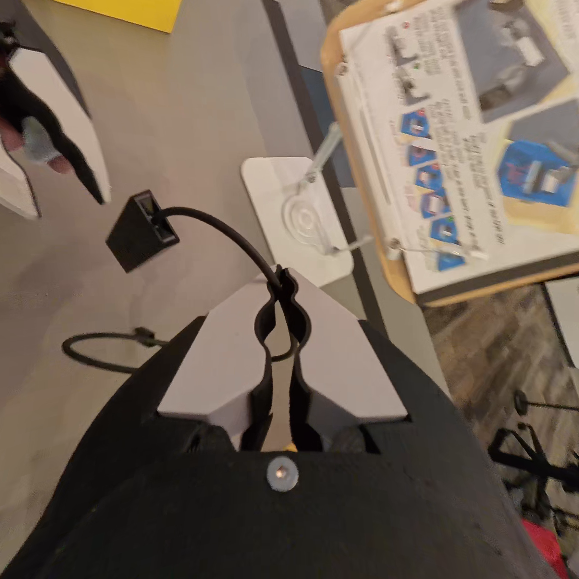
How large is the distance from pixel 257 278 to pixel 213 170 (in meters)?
0.314

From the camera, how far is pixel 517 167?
26.9 centimetres

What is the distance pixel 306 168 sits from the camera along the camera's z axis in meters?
0.476

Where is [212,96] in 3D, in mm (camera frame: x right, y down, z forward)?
(-117, -290, 396)

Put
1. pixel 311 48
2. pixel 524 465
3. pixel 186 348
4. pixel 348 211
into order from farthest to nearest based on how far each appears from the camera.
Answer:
pixel 524 465 → pixel 311 48 → pixel 348 211 → pixel 186 348

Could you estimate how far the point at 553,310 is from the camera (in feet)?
11.624

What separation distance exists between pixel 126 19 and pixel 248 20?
0.764ft

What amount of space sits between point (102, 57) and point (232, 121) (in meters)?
0.167

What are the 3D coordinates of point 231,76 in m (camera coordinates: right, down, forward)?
(-0.095, -0.341, 0.424)

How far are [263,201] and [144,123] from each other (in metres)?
0.179

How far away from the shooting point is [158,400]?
0.065m

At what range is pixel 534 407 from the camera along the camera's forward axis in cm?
271.1

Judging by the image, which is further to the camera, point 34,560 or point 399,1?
point 399,1

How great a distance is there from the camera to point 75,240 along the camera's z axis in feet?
0.865

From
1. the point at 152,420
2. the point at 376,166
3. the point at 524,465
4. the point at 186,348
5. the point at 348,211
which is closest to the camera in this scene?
the point at 152,420

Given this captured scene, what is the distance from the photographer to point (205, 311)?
0.326m

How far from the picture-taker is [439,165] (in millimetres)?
278

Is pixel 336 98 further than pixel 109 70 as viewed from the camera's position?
No

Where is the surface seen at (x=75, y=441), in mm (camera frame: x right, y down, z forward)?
(-198, 141, 232)

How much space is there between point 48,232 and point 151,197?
0.661 ft

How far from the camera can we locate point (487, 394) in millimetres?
2201

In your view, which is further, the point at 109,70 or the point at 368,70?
the point at 109,70

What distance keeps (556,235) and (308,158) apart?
1.207 ft
